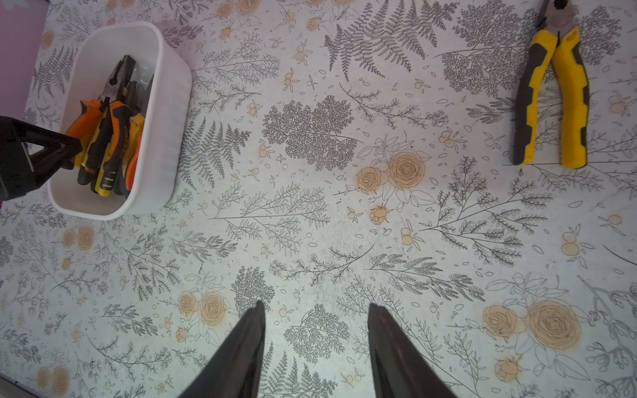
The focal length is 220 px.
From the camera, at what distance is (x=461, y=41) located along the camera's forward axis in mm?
249

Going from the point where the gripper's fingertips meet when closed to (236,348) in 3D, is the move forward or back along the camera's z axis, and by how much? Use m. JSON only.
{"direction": "back", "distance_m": 0.023}

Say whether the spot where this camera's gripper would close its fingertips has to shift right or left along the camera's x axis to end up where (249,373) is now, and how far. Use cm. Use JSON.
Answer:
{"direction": "left", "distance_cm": 2.4}

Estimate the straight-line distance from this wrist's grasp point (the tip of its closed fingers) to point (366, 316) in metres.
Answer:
0.17

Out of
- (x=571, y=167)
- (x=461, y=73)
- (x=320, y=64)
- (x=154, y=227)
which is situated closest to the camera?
(x=571, y=167)

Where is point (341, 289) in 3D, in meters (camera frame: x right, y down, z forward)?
(0.032, 0.099, 0.252)

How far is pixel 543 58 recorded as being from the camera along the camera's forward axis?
21.2 centimetres

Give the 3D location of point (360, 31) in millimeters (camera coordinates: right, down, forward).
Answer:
(59, -192, 283)

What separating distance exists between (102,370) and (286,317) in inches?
11.89

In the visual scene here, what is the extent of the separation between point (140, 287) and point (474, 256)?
43.0 cm

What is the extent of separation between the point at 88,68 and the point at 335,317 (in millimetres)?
475

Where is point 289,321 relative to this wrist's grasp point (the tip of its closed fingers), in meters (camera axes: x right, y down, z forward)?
(-0.028, 0.088, 0.168)

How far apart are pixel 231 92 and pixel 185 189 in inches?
5.74

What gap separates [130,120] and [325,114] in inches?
10.63

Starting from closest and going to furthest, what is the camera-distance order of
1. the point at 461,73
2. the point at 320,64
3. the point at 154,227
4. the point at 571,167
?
the point at 571,167 < the point at 461,73 < the point at 320,64 < the point at 154,227

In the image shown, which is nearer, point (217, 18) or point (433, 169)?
point (433, 169)

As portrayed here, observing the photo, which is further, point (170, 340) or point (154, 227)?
point (154, 227)

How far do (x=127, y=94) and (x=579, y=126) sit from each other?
1.748 feet

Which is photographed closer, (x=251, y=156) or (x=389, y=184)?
(x=389, y=184)

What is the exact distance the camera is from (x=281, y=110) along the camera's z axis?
299 millimetres

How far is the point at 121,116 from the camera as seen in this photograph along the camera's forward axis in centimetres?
30.0

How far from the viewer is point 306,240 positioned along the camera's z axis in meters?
0.27

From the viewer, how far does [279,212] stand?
283 millimetres

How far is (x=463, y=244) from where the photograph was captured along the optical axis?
226 millimetres

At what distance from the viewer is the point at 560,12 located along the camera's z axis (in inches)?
8.41

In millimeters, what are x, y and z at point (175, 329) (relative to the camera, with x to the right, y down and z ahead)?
(-186, 170, 303)

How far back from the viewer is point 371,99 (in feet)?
0.88
